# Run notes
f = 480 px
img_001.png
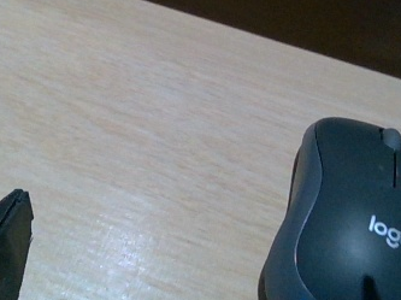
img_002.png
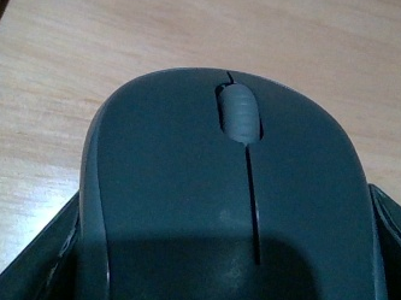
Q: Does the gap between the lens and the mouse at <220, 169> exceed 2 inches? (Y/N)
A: Y
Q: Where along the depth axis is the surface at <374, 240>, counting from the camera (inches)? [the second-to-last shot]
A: around 5.9 inches
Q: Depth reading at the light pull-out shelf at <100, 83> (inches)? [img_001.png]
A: around 8.3 inches
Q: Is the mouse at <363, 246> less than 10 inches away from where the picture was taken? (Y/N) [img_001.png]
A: Y
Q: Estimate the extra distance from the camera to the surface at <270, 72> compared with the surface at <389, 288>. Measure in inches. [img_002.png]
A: around 2.8 inches
